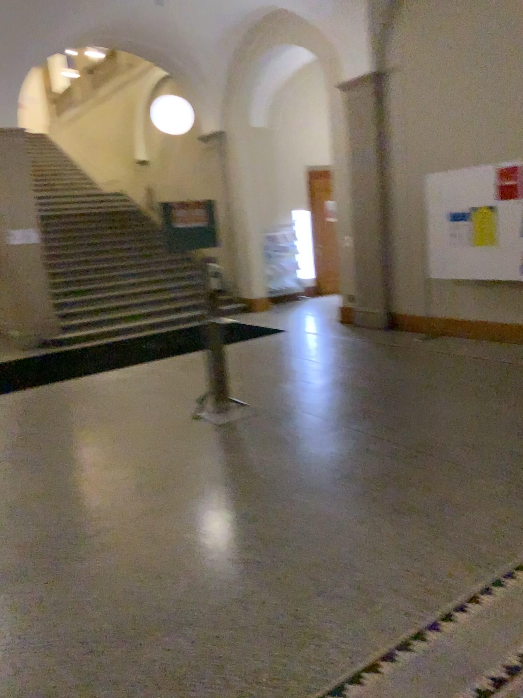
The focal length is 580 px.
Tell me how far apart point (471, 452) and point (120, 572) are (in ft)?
7.48

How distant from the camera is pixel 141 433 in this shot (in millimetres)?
4613

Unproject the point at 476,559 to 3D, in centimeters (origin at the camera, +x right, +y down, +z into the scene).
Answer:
(97, 97, 259)

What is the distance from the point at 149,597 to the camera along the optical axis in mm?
2512

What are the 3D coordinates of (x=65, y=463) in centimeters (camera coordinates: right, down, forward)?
(-140, 87, 413)

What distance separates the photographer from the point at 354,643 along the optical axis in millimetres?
2137

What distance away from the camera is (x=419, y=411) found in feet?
14.8

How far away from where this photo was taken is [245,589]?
2.51 meters

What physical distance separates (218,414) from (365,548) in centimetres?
231

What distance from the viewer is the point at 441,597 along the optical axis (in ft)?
7.70

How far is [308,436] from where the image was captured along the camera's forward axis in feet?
13.9

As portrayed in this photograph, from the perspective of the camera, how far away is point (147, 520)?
319 cm

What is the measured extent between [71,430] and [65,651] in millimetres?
2783

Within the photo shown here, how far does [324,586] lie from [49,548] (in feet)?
4.84

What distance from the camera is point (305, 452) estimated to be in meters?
3.94

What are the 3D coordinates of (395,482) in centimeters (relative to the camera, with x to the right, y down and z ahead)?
(79, 82, 337)

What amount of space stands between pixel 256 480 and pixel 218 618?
1307 mm
